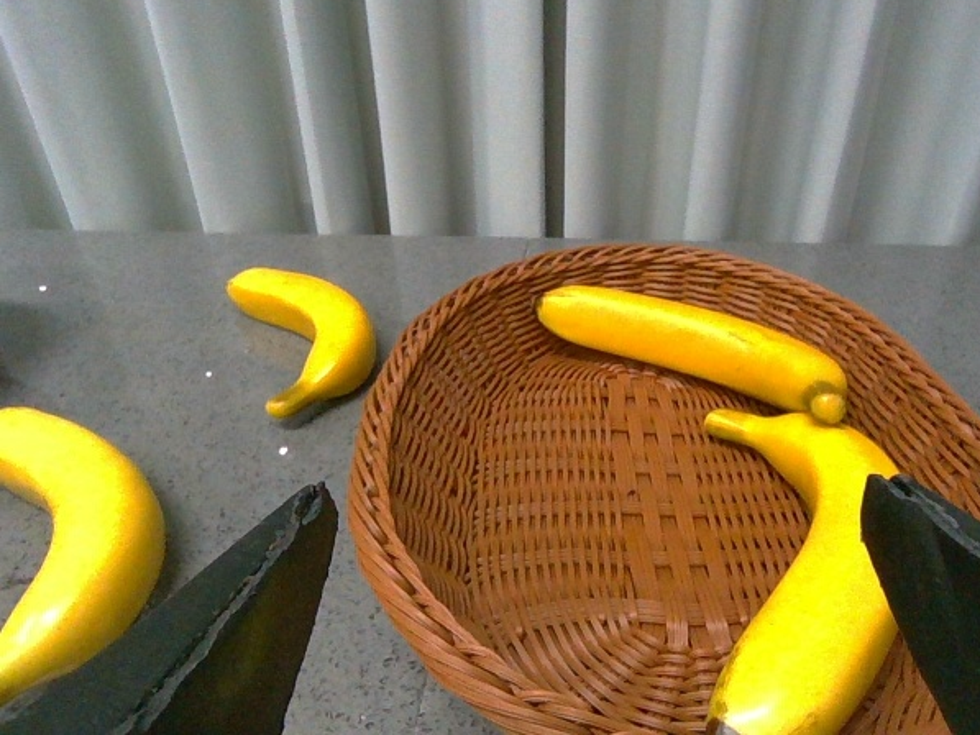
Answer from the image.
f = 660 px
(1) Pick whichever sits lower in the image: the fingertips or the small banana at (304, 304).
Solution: The fingertips
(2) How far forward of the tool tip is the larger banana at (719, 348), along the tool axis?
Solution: Approx. 238 millimetres
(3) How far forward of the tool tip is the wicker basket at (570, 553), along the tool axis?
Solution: Approx. 123 millimetres
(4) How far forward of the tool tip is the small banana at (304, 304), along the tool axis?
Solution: Approx. 324 millimetres
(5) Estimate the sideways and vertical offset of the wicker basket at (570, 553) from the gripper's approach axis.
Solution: Right 11 millimetres, down 146 millimetres
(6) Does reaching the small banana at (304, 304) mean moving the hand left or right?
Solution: Left
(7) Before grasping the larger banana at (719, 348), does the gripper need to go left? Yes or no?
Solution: No
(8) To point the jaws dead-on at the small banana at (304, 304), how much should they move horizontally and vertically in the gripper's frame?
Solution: Left 160 millimetres, down 127 millimetres
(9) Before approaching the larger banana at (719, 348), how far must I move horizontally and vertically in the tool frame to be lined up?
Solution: Right 98 millimetres, down 111 millimetres
